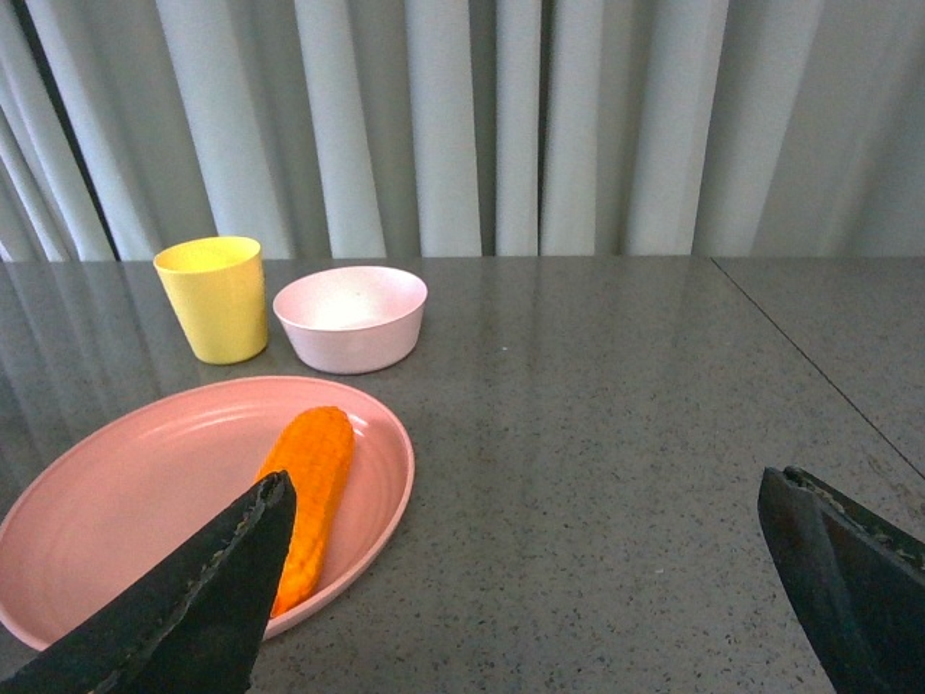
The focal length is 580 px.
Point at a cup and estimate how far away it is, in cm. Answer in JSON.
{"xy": [210, 275], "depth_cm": 40.4}
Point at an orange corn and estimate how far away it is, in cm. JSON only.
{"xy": [312, 448], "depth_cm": 30.3}
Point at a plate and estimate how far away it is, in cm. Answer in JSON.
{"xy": [146, 480], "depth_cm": 33.0}
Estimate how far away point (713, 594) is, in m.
0.265
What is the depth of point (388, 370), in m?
0.442
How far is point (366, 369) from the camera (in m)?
0.433
